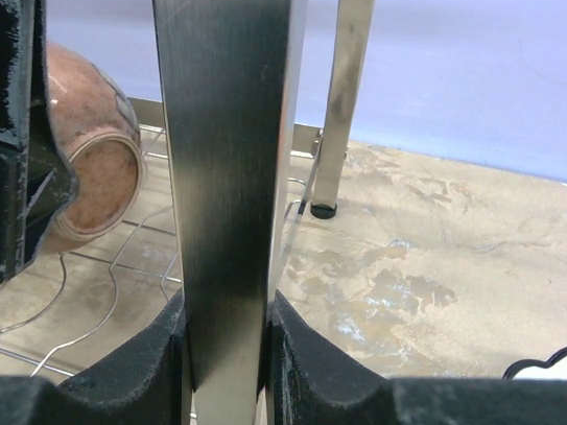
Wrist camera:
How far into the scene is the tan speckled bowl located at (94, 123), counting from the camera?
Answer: approximately 25.1 cm
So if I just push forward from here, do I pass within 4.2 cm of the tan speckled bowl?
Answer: no
